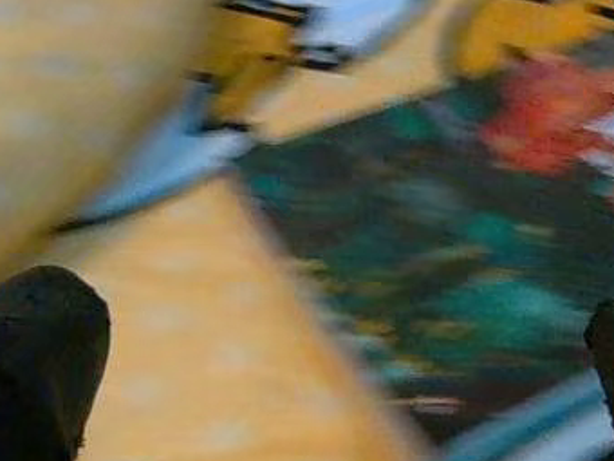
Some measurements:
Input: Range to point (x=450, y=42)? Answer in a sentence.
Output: Its depth is about 302 mm.
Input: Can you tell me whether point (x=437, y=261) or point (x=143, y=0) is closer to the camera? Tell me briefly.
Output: Point (x=437, y=261), by the look of it.
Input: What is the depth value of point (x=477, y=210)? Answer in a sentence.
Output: It's about 228 mm away.
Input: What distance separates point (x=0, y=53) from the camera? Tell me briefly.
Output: 232 mm.
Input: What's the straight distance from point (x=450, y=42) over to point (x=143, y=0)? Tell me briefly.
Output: 123 mm
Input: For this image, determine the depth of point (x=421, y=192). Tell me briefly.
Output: 237 mm, roughly.
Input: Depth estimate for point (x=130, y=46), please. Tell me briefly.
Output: Somewhere near 259 mm.
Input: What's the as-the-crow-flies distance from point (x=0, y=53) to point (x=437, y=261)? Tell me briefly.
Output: About 151 mm apart.
